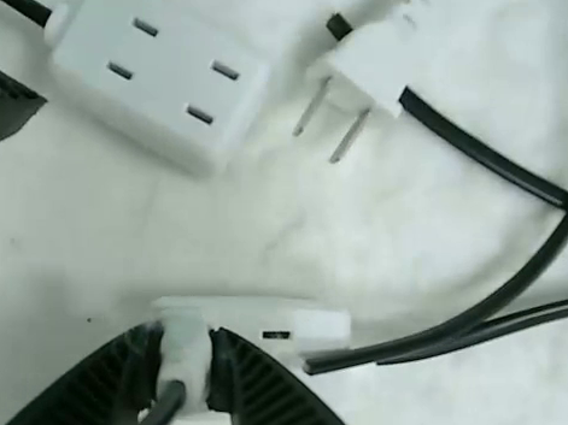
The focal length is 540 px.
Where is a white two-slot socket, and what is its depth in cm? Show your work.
Pixel: (160, 75)
Edge pixels: (60, 20), (250, 125)
Apparent size = sqrt((250 - 60)^2 + (125 - 20)^2) = 217 px
Actual size ≈ 5.5 cm
Distance = focal length * actual size / apparent size = 540 * 5.5 / 217 = 13.7 cm
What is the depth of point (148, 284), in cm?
14.5
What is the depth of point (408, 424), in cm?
14.4
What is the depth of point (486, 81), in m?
0.14
